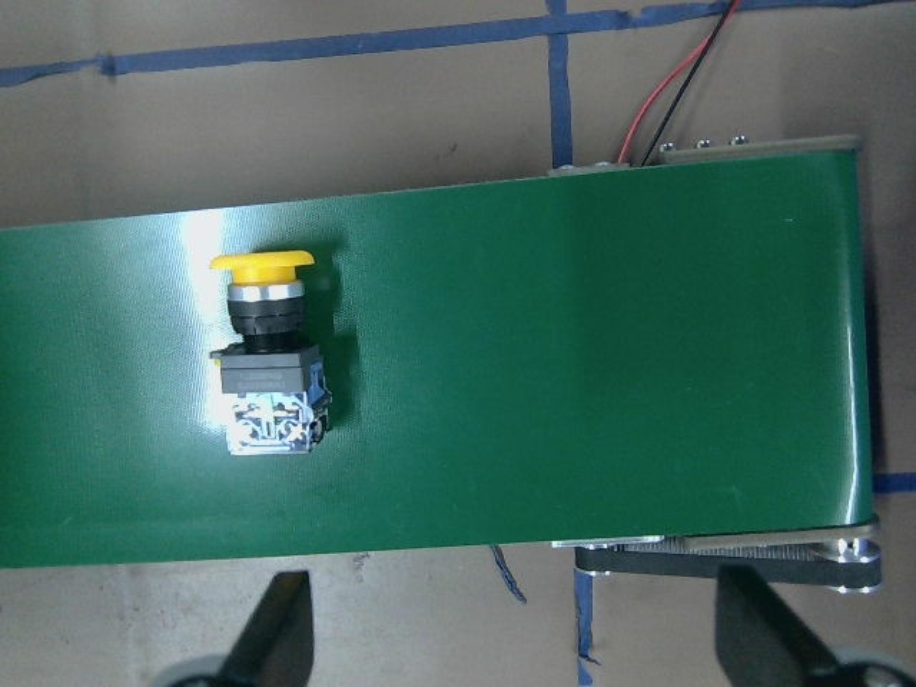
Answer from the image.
**In the left-right direction, how far is the yellow-capped push-button near (252, 268) from the fingers in inches?**
Left: 3.7 inches.

**Is the yellow-capped push-button near (252, 268) higher or lower than the gripper's aim point in the wrist camera, and by what distance in inches?**
Up: 3.0 inches.

